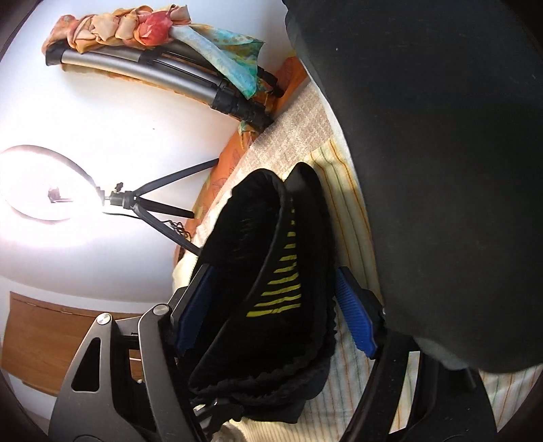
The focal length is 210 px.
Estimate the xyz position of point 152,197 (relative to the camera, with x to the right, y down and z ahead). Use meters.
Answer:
(-0.253, -0.037, 0.390)

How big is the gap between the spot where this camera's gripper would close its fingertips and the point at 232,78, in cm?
17.2

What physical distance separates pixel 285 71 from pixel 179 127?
18.0cm

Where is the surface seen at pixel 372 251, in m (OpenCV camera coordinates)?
(0.056, 0.021, 0.107)

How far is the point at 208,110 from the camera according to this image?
0.890 feet

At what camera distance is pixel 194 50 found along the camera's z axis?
14.5 centimetres

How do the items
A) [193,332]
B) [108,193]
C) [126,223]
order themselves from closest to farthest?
1. [193,332]
2. [108,193]
3. [126,223]

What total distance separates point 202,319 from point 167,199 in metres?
0.399

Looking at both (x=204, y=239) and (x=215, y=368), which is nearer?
(x=215, y=368)

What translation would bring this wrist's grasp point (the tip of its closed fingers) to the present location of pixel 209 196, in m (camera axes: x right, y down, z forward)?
(-0.120, -0.072, 0.252)

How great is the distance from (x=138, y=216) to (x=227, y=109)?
0.239 metres

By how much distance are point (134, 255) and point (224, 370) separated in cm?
74.4

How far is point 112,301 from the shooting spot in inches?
48.98

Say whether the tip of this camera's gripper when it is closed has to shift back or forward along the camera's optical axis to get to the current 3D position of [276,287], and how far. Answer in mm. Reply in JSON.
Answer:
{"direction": "back", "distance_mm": 27}

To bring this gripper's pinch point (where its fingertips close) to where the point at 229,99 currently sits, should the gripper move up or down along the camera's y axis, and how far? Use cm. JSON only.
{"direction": "up", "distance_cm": 15.1}

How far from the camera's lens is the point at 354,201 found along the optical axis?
0.121 m

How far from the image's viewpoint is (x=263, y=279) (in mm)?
101

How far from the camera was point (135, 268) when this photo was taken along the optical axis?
75.4cm

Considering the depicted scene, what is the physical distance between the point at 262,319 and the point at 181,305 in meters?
0.041

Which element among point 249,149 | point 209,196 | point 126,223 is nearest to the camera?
point 249,149

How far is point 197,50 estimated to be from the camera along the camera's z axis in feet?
0.460

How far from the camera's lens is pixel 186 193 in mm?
426

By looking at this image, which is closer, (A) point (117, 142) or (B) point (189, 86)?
(B) point (189, 86)

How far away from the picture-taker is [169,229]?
1.040 feet

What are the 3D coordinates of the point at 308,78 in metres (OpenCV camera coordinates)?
(0.035, -0.134, 0.173)

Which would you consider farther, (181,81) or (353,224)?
(181,81)

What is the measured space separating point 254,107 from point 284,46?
0.112 meters
